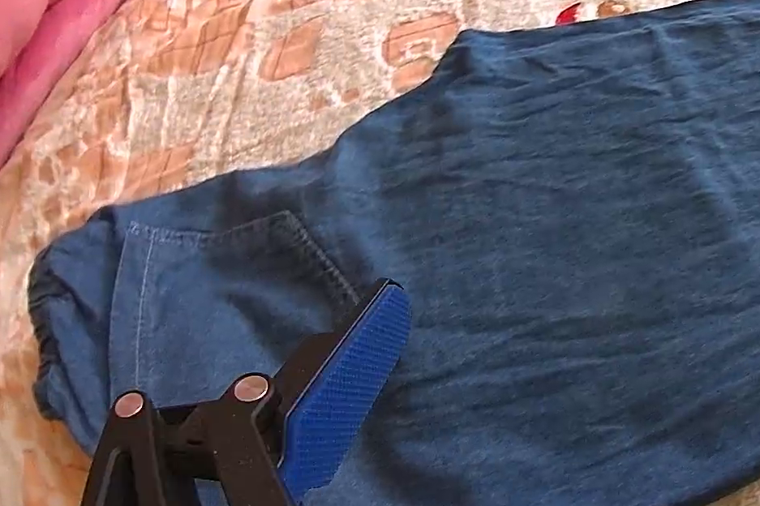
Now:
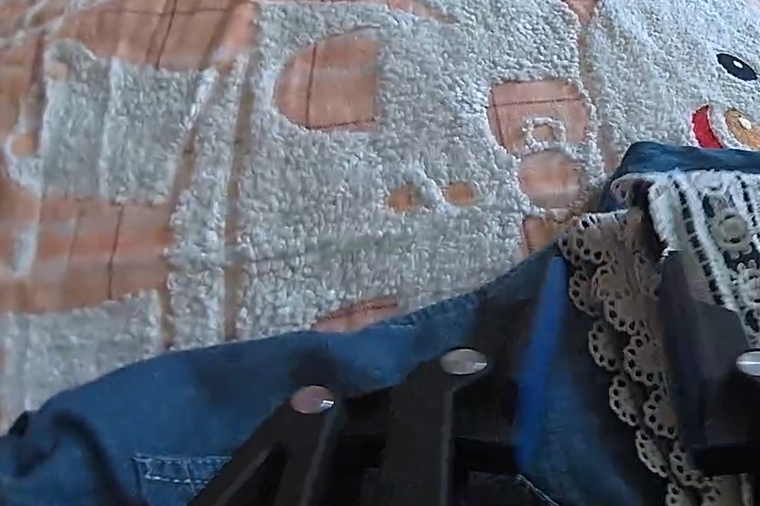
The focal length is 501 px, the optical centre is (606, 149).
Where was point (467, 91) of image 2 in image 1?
[371, 36]
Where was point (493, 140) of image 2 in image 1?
[381, 60]
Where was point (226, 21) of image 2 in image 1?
[234, 38]
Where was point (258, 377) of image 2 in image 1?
[203, 193]
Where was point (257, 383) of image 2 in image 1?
[202, 195]
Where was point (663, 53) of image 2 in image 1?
out of view
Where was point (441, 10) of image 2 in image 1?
out of view
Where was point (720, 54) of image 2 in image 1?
out of view
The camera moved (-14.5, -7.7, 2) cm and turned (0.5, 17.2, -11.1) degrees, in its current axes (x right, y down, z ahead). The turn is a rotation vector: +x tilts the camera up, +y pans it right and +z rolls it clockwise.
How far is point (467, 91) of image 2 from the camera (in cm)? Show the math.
Match in image 1: (371, 36)
Lens distortion: too large to triangulate
Depth ≈ 20.7 cm
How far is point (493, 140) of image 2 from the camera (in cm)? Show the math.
Match in image 1: (381, 60)
Lens distortion: too large to triangulate
Depth ≈ 19.7 cm
